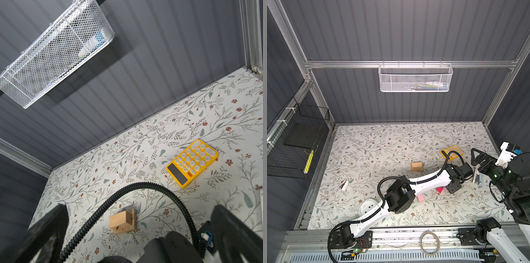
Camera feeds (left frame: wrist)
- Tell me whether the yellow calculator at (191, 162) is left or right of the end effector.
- Right
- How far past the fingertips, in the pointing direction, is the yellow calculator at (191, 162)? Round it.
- 28 centimetres
